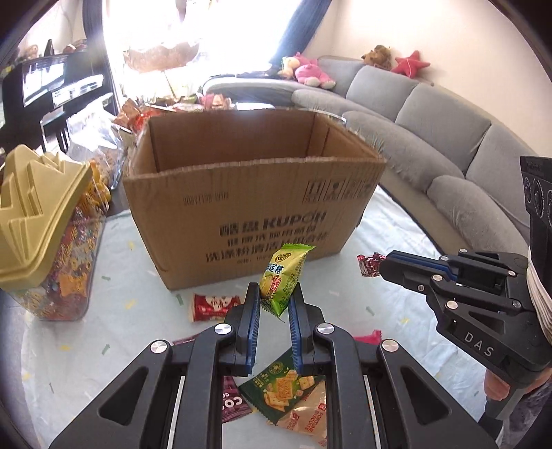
Q1. Locate the open brown cardboard box and estimate the distance from the camera (centimeters).
A1. (255, 193), 15.3 cm

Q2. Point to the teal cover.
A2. I'd need a view that shows the teal cover, and this one doesn't.

